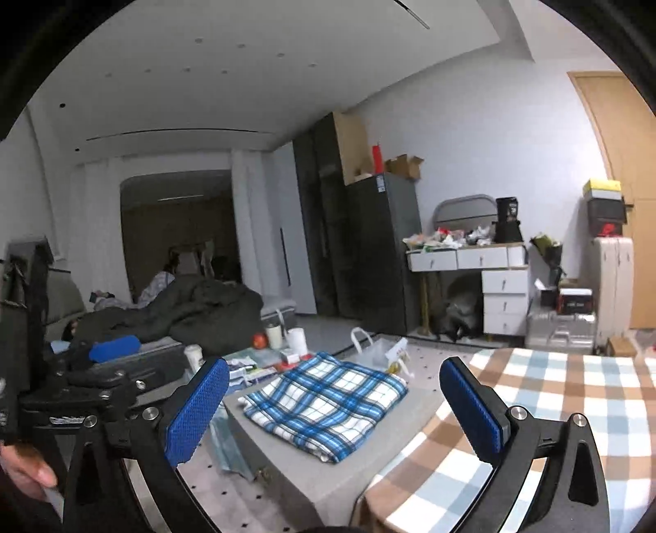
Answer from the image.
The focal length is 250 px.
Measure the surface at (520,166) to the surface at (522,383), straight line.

184 centimeters

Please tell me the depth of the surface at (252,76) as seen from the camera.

150 centimeters

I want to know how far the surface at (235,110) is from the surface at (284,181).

113 centimeters

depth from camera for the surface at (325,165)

239 centimeters

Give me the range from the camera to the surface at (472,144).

169 centimeters

